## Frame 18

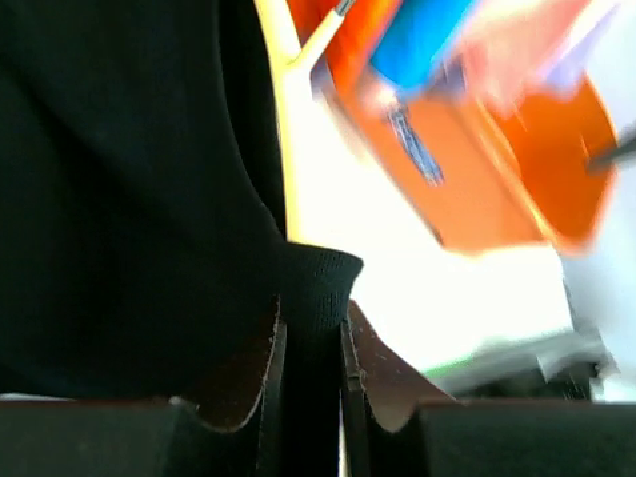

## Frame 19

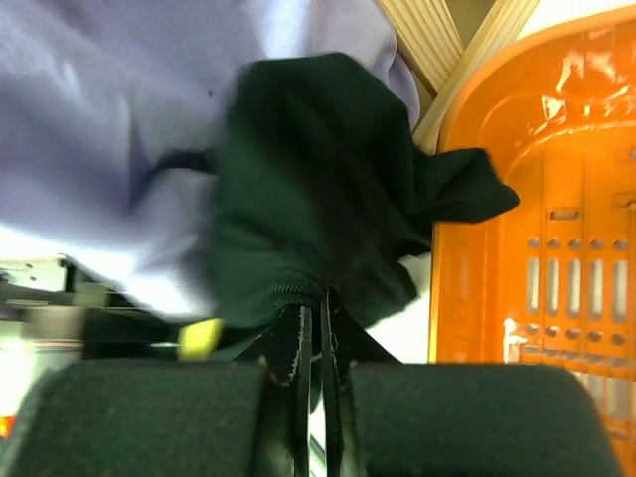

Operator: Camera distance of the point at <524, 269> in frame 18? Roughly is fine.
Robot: 802 mm.
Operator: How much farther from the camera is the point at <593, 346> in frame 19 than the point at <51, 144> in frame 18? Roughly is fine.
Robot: 108 mm.
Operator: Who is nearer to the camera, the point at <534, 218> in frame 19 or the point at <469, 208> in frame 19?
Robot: The point at <469, 208> in frame 19.
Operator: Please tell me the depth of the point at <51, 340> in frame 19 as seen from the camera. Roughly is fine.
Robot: 232 mm.
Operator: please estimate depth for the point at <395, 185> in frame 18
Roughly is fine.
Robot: 667 mm.
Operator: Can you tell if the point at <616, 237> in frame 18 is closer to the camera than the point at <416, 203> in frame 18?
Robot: No.
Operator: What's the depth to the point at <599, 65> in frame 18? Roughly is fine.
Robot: 860 mm.
